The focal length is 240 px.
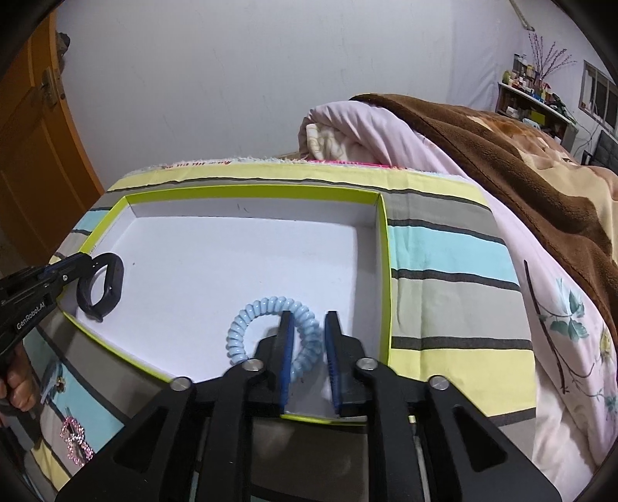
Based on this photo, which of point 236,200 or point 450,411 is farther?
point 236,200

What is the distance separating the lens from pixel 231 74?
0.793 meters

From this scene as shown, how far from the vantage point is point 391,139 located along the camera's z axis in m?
0.356

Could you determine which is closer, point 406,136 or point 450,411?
point 450,411

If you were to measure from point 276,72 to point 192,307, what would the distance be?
114.2cm

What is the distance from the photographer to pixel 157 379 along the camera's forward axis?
0.117 metres

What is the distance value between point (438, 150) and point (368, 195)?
10.62 inches

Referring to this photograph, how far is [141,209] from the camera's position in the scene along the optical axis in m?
0.223

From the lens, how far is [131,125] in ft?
2.532

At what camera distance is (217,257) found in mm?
179

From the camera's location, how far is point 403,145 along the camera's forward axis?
13.41 inches

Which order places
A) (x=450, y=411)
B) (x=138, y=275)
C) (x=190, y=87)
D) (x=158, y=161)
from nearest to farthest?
(x=450, y=411)
(x=138, y=275)
(x=190, y=87)
(x=158, y=161)

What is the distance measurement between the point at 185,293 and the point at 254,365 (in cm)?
11.2

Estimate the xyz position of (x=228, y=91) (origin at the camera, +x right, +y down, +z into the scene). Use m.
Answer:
(-0.366, -0.774, 0.849)

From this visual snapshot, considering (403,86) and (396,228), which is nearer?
(396,228)

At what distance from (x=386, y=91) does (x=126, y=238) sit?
1.405 m

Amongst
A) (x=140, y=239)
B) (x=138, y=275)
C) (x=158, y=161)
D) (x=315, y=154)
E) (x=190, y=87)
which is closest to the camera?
(x=138, y=275)

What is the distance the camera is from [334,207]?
0.602 feet

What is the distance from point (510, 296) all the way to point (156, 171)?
1.545 feet

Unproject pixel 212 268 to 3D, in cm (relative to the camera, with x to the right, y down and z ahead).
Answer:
(-7.3, 0.7, 17.2)

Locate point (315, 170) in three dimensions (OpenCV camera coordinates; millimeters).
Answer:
(9, -99, 252)

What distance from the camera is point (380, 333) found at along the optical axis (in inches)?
4.82

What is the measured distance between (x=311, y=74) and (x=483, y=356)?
1.243m
